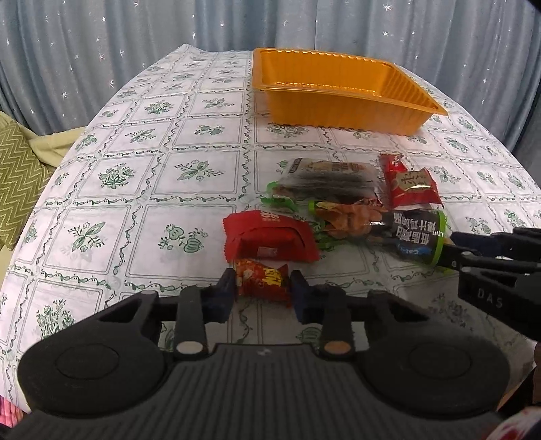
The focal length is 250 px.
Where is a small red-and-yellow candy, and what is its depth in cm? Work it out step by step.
Location: (262, 281)
Edge pixels: (259, 298), (264, 264)
Size in pixels = √((264 - 259)² + (298 - 264)²) = 34 px
Real size ≈ 2.2 cm
Distance = focal length × real size / size in pixels = 250 × 2.2 / 34 = 16.2 cm
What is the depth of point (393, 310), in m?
0.081
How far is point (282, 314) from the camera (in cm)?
15.6
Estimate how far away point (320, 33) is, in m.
0.655
